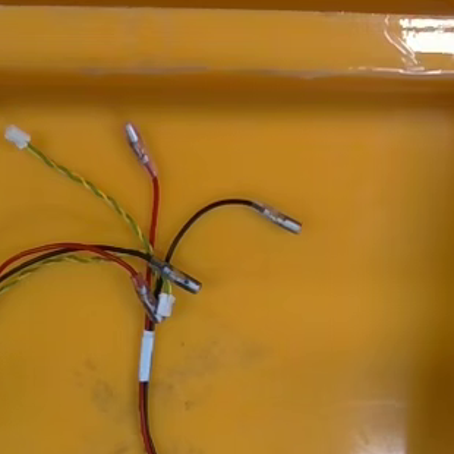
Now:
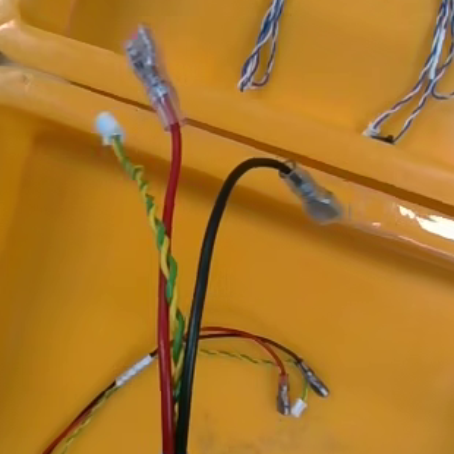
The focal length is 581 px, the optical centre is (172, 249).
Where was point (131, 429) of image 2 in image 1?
[12, 411]
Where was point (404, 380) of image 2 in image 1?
[314, 248]
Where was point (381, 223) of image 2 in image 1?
[166, 53]
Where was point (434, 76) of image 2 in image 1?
out of view
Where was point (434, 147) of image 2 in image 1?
out of view
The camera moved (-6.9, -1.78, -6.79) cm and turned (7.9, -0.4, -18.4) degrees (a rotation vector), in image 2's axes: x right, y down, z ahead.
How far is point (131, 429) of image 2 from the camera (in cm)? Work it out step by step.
In image 1: (12, 411)
Lens distortion: small
Without the rotation = (12, 411) rotated by (-7.9, 0.4, 18.4) degrees = (-48, 437)
Disparity in x = -48 − 131 = -179 px
Pixels from centre = -48 − 172 = -220 px
Depth = (focal length × move right − pixels from centre × move ahead) ÷ disparity = (581 × (-6.9) − (-220) × (-6.79)) ÷ (-179) = (-4008.9 − 1493.8) ÷ (-179) = -5502.7 ÷ (-179) = 30.7 cm
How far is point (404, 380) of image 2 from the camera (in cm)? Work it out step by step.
In image 1: (314, 248)
Lens distortion: small
Without the rotation = (314, 248) rotated by (-7.9, 0.4, 18.4) degrees = (300, 374)
Disparity in x = 300 − 404 = -104 px
Pixels from centre = 300 − 172 = 128 px
Depth = (focal length × move right − pixels from centre × move ahead) ÷ disparity = (581 × (-6.9) − 128 × (-6.79)) ÷ (-104) = (-4008.9 − (-869.12)) ÷ (-104) = -3139.78 ÷ (-104) = 30.2 cm
